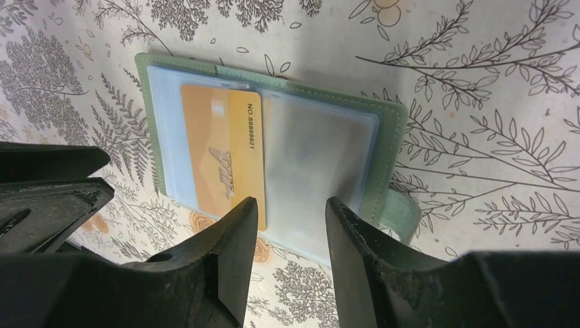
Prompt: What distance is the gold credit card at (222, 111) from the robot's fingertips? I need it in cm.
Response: 6.3 centimeters

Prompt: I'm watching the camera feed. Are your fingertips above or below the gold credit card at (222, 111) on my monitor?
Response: below

